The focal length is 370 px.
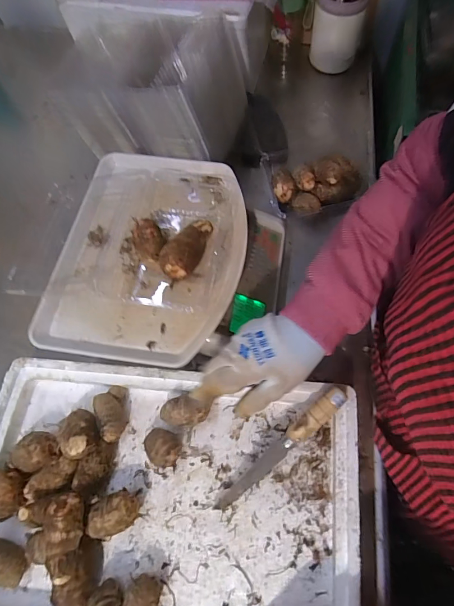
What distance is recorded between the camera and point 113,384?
51.6 cm

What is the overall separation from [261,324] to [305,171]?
0.335 meters

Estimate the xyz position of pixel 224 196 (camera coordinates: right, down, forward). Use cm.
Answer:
(-0.2, -15.2, 51.3)

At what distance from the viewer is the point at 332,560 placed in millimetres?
424

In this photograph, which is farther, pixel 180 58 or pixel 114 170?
pixel 180 58

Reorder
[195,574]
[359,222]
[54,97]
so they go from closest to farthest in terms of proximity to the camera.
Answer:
[359,222]
[195,574]
[54,97]

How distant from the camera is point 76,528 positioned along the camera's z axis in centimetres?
42.4

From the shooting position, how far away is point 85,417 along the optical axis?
19.06 inches

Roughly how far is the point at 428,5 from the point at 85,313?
816 mm

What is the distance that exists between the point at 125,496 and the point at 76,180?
569 millimetres

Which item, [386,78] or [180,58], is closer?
[180,58]

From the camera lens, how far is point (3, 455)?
1.677 feet

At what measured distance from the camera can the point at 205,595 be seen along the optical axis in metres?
0.434

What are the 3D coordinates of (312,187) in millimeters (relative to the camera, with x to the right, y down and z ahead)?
(145, -195, 598)

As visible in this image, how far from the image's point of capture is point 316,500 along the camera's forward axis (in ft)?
1.476

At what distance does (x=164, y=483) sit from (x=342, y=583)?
9.00 inches

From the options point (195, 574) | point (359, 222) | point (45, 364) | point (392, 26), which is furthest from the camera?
point (392, 26)

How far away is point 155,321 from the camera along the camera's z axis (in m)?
0.452

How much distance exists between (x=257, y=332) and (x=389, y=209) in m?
0.190

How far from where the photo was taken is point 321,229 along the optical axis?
62.0 centimetres

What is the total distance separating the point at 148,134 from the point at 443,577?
72.1 centimetres

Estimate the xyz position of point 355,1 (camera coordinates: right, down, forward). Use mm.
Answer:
(238, -557, 633)

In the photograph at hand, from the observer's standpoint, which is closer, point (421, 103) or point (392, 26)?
point (421, 103)
